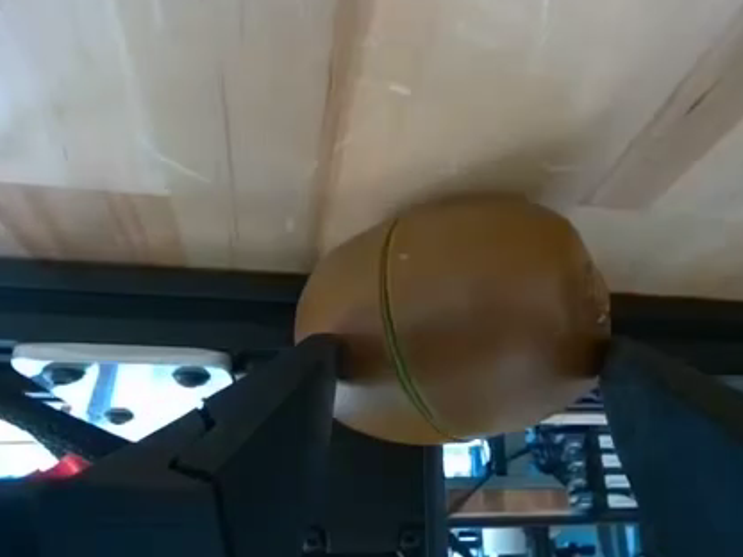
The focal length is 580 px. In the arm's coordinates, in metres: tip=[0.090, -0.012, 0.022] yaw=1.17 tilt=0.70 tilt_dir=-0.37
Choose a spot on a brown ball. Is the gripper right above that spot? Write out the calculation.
Brown ball: at (456, 341)
Where the gripper would land: (469, 359)
Error right in the image ≈ -0.003 m
Error up in the image ≈ 0.010 m
Image right, in the arm's axes = (cos(yaw), sin(yaw)) = (cos(1.17), sin(1.17)) = (0.390, 0.921)
Image up, in the arm's axes = (-sin(yaw), cos(yaw)) = (-0.921, 0.390)
Move = error right × image right + error up × image up = -0.003 × (0.390, 0.921) + 0.010 × (-0.921, 0.390) = (-0.010, 0.001) m
Target = tip + move = (0.090, -0.012) + (-0.010, 0.001) = (0.080, -0.011) m
Length of the move = √((-0.010)² + 0.001²) = 0.010 m
Lined up (within 0.02 m)? 0.010 < 0.02, so yes
